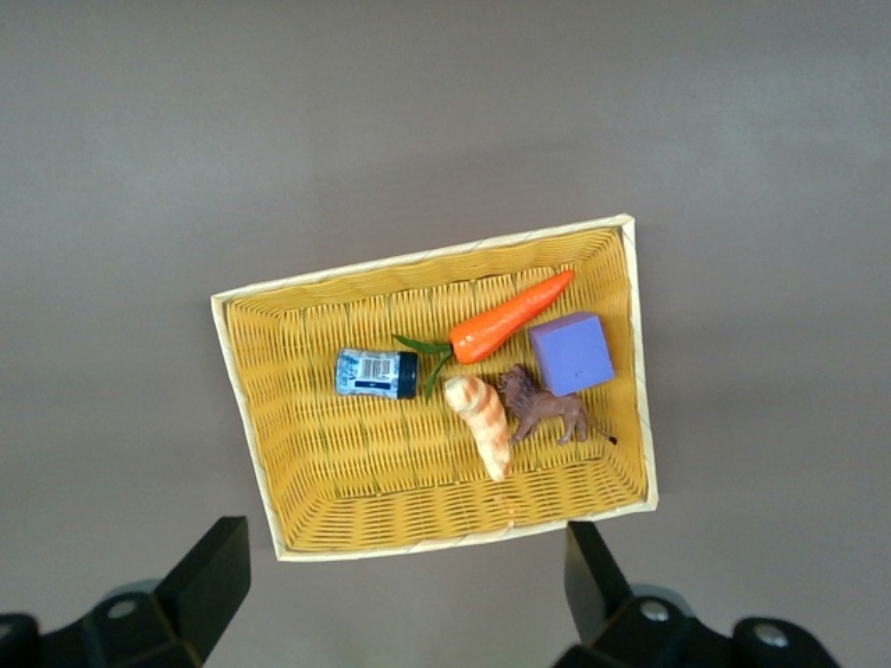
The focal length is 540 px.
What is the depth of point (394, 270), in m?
0.492
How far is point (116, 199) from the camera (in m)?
0.538
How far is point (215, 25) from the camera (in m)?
0.512
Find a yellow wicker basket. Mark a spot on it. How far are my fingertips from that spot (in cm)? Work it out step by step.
Where the fingertips would meet: pixel (413, 532), depth ≈ 16.4 cm
Yellow wicker basket: pixel (279, 459), depth ≈ 55.0 cm
Ahead = object depth - fingertip depth = 55.0 - 16.4 = 38.6 cm
Right of the fingertips ≈ -16.3 cm
Down from the fingertips ≈ 6.7 cm
Distance = sqrt(ahead^2 + right^2 + down^2) = sqrt(38.6^2 + (-16.3)^2 + 6.7^2) = 42.4 cm
